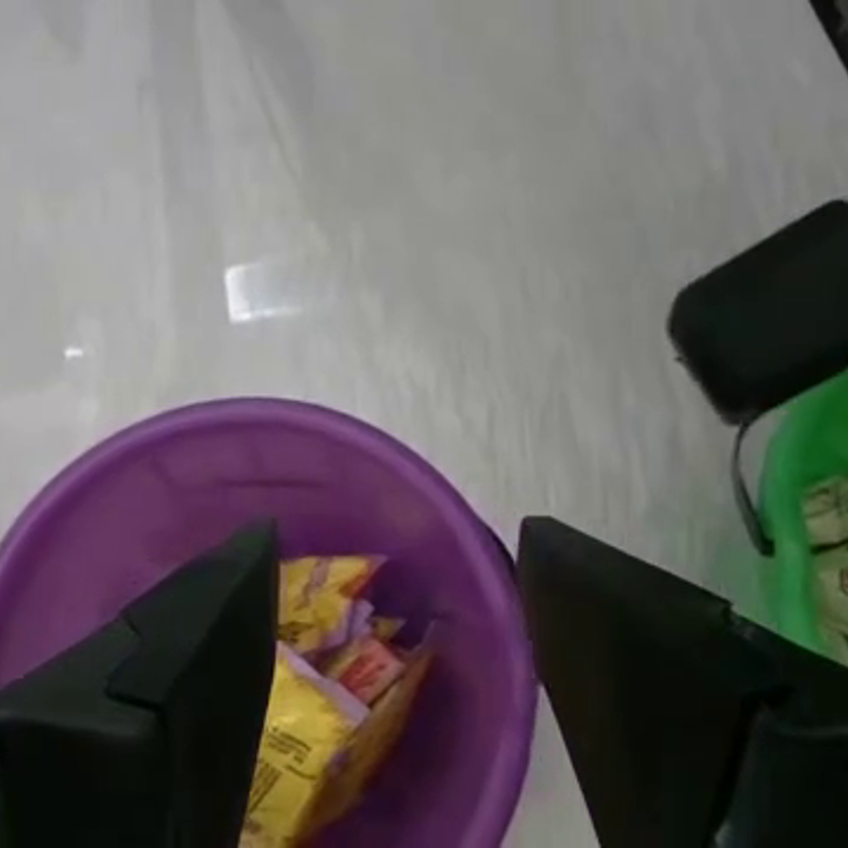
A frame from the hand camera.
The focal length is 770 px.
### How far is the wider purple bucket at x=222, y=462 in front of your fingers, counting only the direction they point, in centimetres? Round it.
14 centimetres

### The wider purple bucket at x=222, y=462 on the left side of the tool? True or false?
True

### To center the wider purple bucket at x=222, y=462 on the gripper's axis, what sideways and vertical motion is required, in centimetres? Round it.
Left by 5 centimetres; down by 4 centimetres

